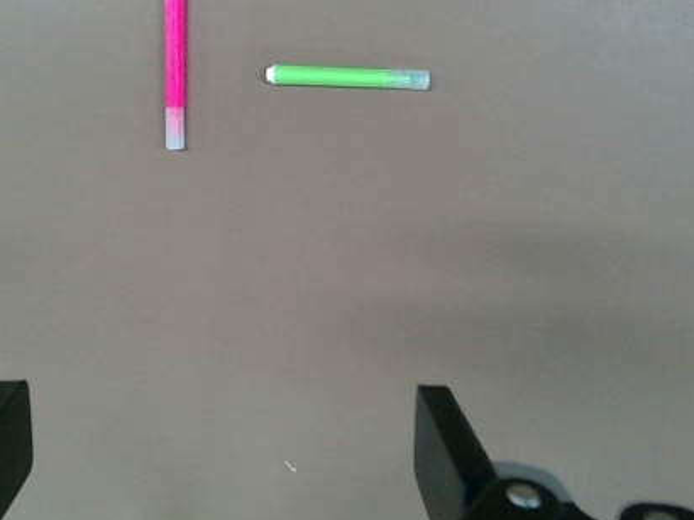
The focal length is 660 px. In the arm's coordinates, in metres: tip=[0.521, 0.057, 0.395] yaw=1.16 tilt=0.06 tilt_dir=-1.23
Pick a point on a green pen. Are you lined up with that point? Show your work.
Green pen: pixel (278, 75)
Where the gripper would land: (276, 160)
Offset right in the picture ~ 0.002 m
Offset up in the picture ~ 0.072 m
Picture right, in the arm's axes = (cos(yaw), sin(yaw)) = (cos(1.16), sin(1.16)) = (0.399, 0.917)
Picture up, in the arm's axes = (-sin(yaw), cos(yaw)) = (-0.917, 0.399)
Move = offset right * picture right + offset up * picture up = 0.002 * (0.399, 0.917) + 0.072 * (-0.917, 0.399) = (-0.065, 0.031) m
Goal = tip + move = (0.521, 0.057) + (-0.065, 0.031) = (0.456, 0.088) m
Length of the move = sqrt((-0.065)**2 + 0.031**2) = 0.072 m
Lined up (within 0.02 m)? 0.072 >= 0.02, so no
